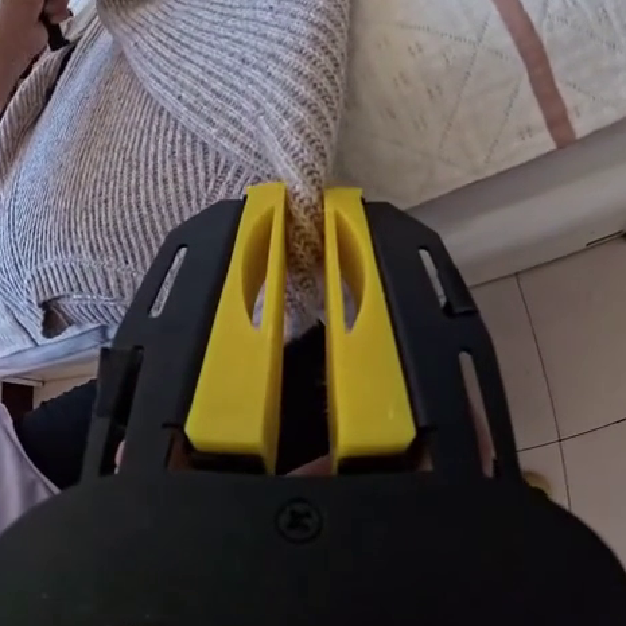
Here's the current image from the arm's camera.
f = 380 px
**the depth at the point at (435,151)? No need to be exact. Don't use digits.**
eighteen centimetres

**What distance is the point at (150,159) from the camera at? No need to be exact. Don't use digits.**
twenty-three centimetres

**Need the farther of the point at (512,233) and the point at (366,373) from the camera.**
the point at (512,233)

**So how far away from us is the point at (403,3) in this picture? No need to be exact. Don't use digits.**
fifteen centimetres

